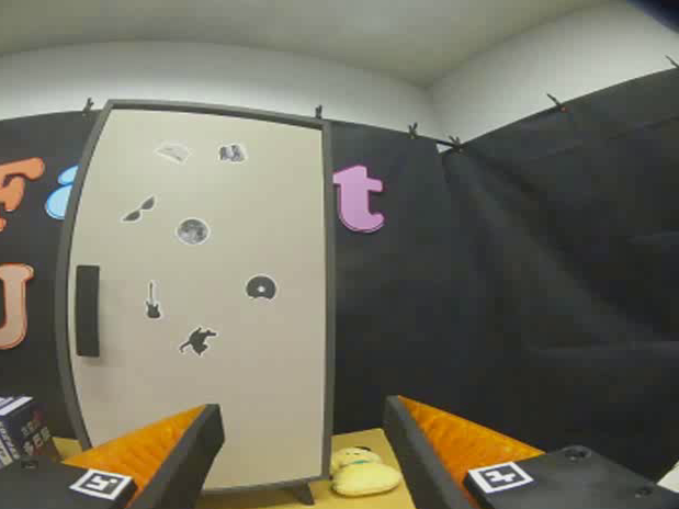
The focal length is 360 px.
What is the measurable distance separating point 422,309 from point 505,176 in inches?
27.08

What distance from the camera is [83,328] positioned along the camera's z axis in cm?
36.6

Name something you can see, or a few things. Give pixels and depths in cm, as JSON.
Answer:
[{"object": "dark vertical handle", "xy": [87, 310], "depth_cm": 37.3}, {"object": "small yellow plush toy", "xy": [363, 474], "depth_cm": 53.6}, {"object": "tall white cabinet", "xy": [205, 293], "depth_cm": 46.9}]

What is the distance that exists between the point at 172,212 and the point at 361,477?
60.3 cm

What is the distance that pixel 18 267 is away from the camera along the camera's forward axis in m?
0.714

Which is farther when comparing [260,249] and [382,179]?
[382,179]

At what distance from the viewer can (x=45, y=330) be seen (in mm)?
715

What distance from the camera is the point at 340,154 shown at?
1.347m

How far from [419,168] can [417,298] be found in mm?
627

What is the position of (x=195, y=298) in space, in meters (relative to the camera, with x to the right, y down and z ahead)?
(-0.196, 0.068, 0.461)

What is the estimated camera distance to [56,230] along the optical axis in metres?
0.793

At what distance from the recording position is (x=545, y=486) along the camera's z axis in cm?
6.1

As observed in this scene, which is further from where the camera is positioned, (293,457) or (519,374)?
(519,374)

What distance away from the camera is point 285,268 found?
0.537 metres

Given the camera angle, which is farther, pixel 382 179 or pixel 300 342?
pixel 382 179

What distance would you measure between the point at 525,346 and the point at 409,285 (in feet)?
1.611

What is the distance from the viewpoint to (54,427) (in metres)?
0.645

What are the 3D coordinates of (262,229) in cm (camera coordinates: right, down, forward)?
(-11.5, -4.4, 53.4)
